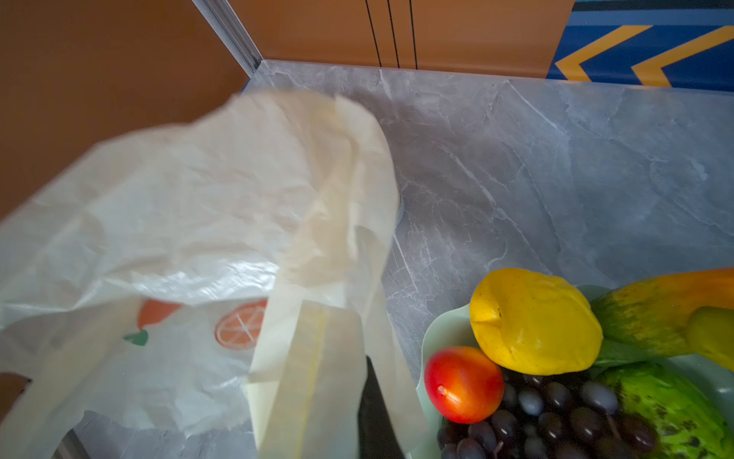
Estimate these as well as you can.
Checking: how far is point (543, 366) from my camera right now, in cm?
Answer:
16.7 cm
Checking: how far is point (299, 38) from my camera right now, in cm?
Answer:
53.2 cm
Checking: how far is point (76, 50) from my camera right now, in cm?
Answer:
39.7 cm
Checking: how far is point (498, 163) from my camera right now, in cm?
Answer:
34.0 cm
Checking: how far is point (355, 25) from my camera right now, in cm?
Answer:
45.0 cm
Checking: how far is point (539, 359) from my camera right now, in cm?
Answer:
16.7 cm
